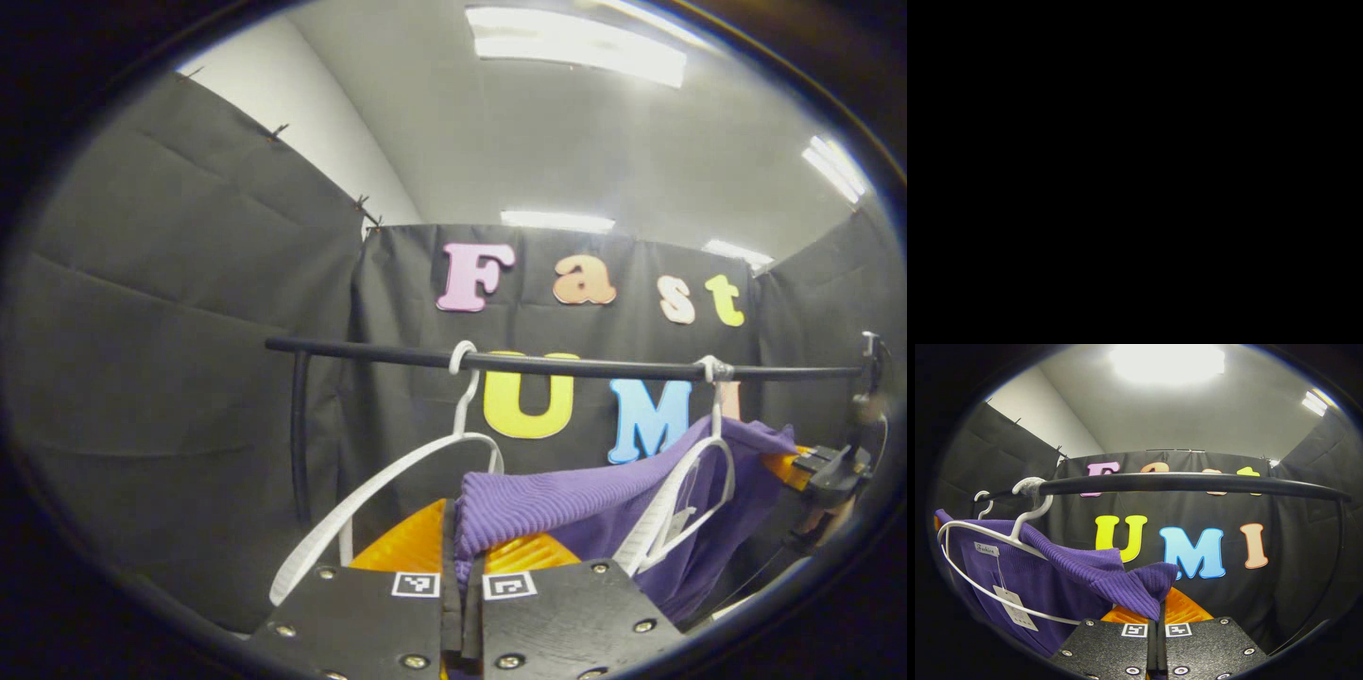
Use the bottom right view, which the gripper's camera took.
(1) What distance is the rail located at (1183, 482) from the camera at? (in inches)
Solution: 4.6 in
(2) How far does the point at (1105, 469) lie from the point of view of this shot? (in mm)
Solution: 1163 mm
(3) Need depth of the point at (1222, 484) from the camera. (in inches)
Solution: 4.4 in
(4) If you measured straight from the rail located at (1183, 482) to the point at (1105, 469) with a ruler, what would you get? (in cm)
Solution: 115.2 cm
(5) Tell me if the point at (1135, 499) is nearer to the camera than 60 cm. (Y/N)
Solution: N
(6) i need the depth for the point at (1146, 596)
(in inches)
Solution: 3.5 in
